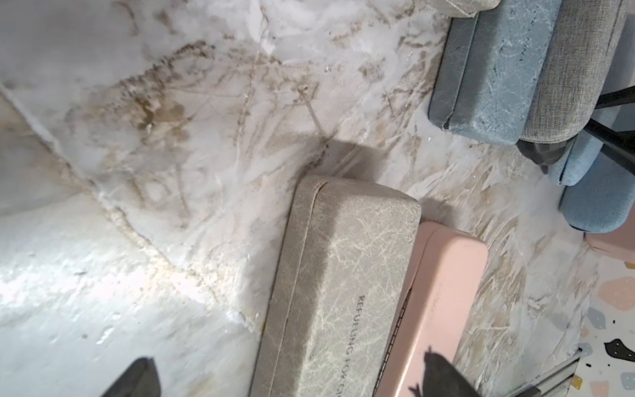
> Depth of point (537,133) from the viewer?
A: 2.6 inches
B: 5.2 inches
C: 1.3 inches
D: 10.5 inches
D
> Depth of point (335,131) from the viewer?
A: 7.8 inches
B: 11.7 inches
A
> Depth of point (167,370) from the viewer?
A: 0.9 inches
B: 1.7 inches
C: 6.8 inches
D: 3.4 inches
C
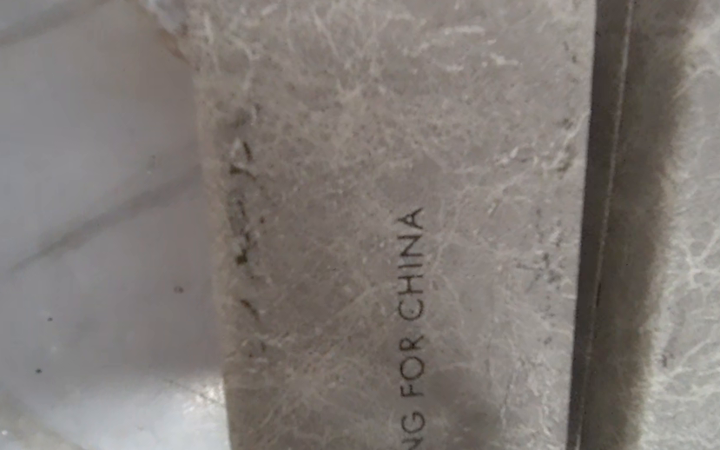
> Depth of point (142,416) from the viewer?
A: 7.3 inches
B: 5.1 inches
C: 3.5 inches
B
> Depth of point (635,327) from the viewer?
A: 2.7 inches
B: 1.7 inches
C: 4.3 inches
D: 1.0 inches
C
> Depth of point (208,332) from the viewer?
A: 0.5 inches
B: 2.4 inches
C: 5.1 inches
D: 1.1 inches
C
